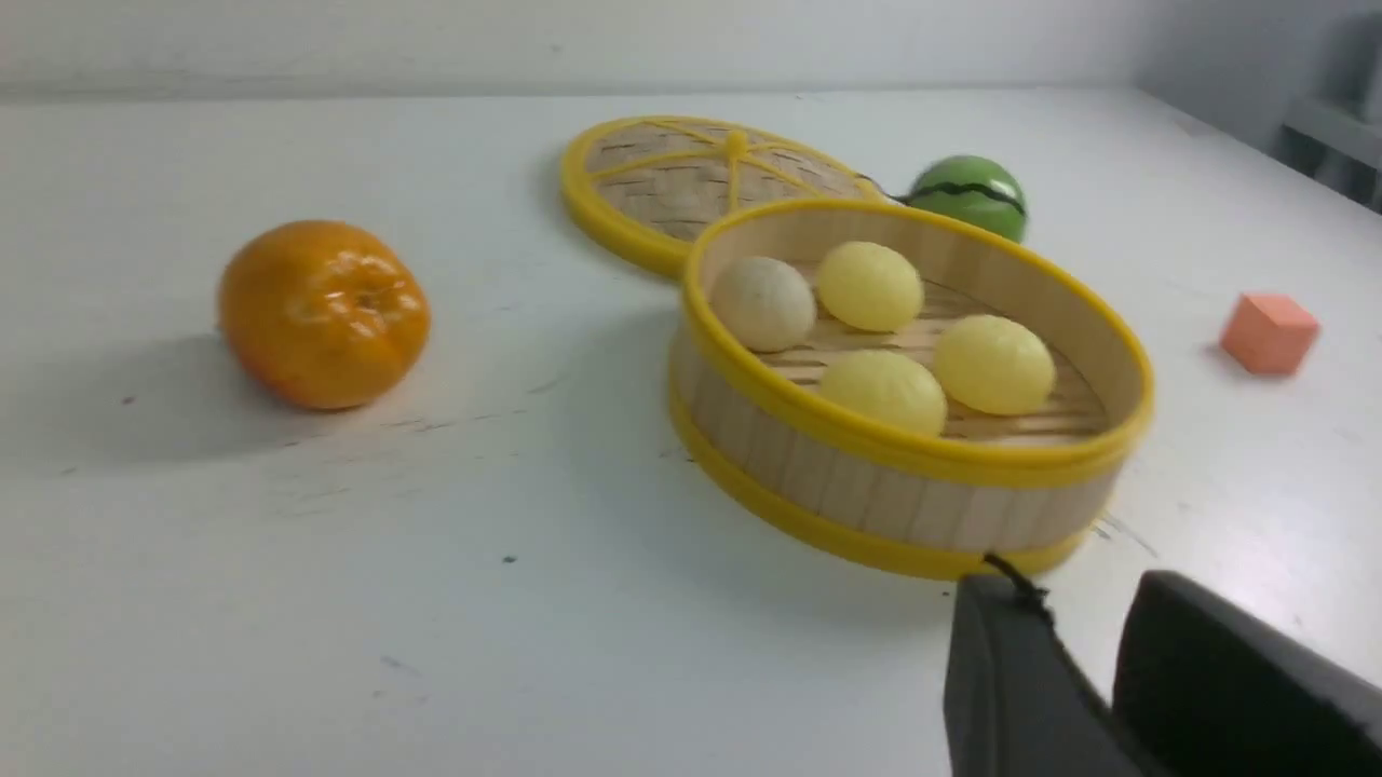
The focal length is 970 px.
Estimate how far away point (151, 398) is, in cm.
40.6
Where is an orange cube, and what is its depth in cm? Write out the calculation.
Pixel: (1269, 332)
Edges: (1251, 371), (1288, 297)
Size in pixels = √((1288 - 1251)² + (371 - 297)²) = 83 px
Physical size ≈ 5.1 cm
Distance from the camera = focal length × physical size / size in pixels = 970 × 5.1 / 83 = 59.6 cm
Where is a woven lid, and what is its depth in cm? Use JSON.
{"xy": [660, 171], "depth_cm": 60.5}
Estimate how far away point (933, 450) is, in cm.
36.6
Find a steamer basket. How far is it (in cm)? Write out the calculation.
Pixel: (899, 500)
Edges: (683, 308), (1119, 471)
Size in pixels = √((1119 - 683)² + (471 - 308)²) = 465 px
Physical size ≈ 19.2 cm
Distance from the camera = focal length × physical size / size in pixels = 970 × 19.2 / 465 = 40.1 cm
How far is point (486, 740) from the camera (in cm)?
30.7
